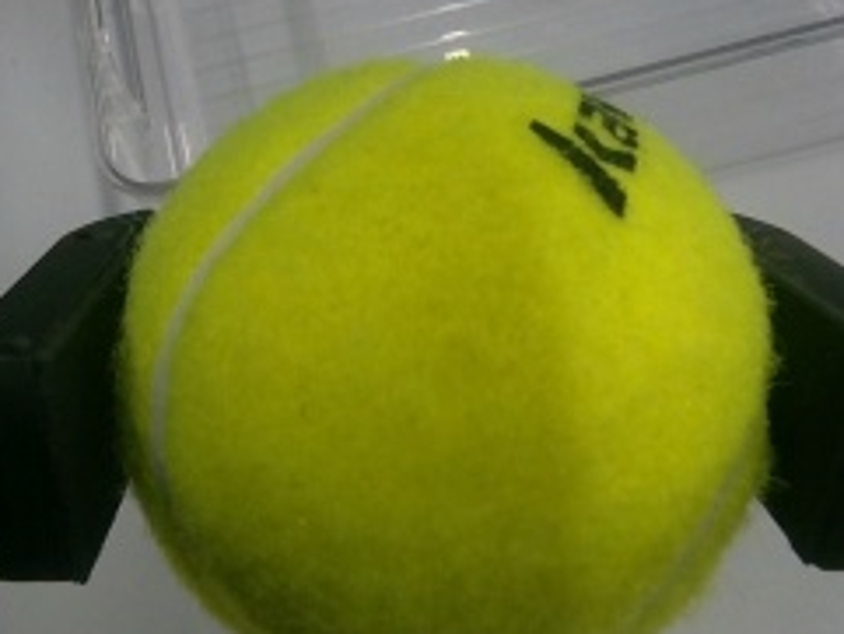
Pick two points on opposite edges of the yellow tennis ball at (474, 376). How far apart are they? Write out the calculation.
Real size ~ 6.4 cm
Opposite edges: (120, 376), (765, 376)
Size in pixels = 765 - 120 = 645 px
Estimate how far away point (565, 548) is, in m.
0.064
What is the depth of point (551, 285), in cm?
6.6
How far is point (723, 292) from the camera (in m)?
0.072
